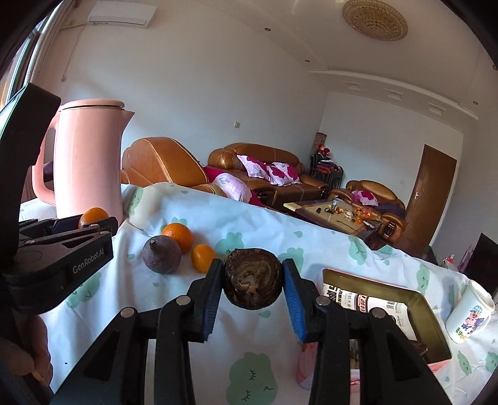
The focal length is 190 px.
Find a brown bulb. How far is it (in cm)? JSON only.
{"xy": [253, 278], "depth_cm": 10.0}
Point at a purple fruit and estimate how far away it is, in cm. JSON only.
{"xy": [162, 254], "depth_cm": 20.4}
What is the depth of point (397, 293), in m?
0.218
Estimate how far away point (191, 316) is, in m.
0.068
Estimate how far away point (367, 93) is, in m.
3.078
